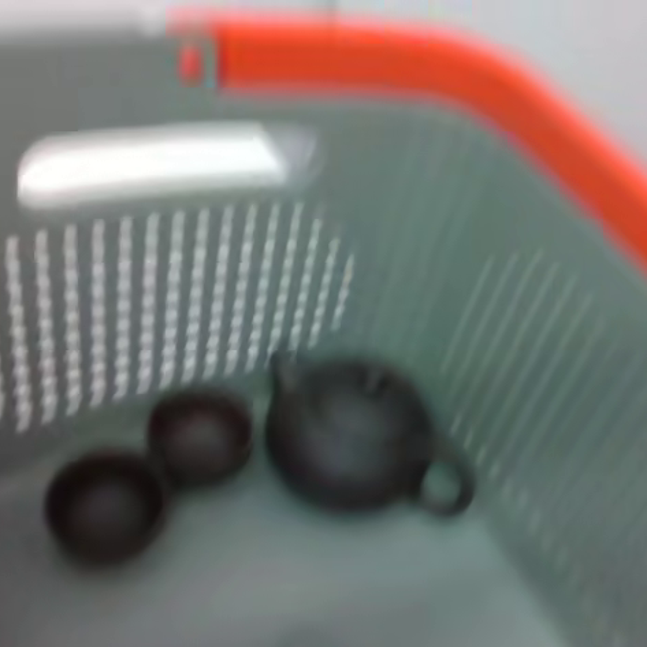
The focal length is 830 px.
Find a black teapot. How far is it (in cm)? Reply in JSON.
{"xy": [353, 443], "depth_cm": 38.1}
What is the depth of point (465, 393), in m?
0.418
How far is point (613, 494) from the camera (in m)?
0.347
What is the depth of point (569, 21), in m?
0.433
